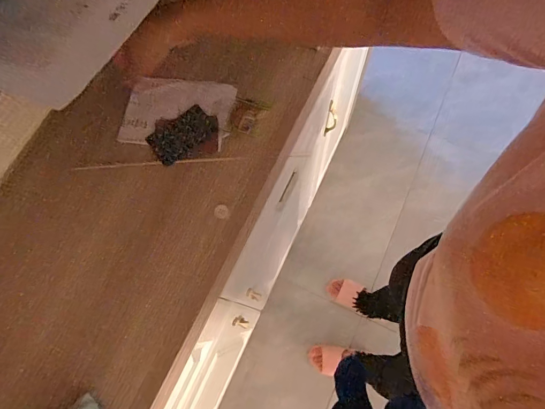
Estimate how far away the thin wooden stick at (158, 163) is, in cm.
45.6
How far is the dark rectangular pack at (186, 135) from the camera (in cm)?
47.3
